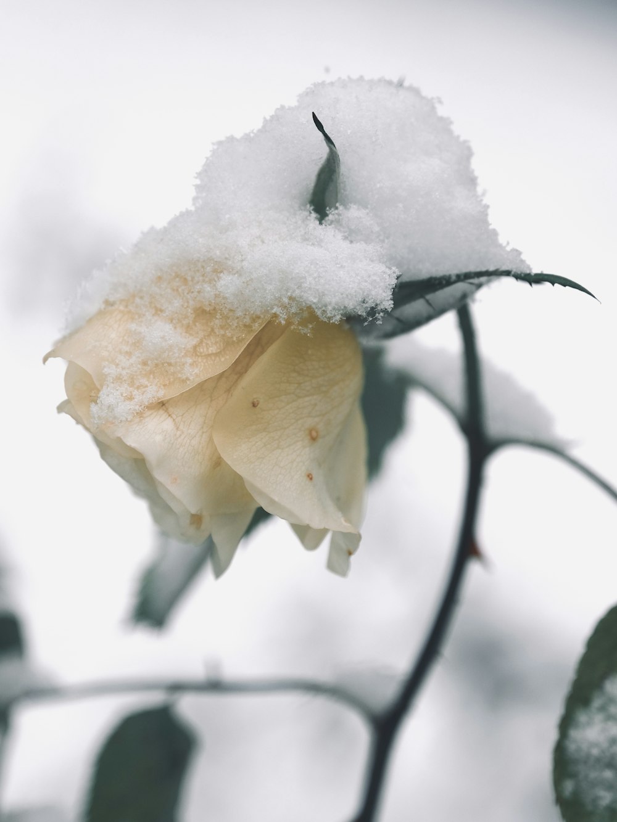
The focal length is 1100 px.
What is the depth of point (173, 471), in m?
0.20
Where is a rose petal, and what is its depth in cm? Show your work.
Pixel: (148, 368)
Opposite edges: (46, 355), (248, 342)
Size in the image = √((248 − 46)² + (355 − 342)²) = 202 px
Physical size ≈ 3.8 cm
Distance from the camera = focal length × physical size / size in the image = 1100 × 3.8 / 202 = 20.7 cm
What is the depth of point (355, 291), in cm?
20.3
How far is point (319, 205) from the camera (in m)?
0.22
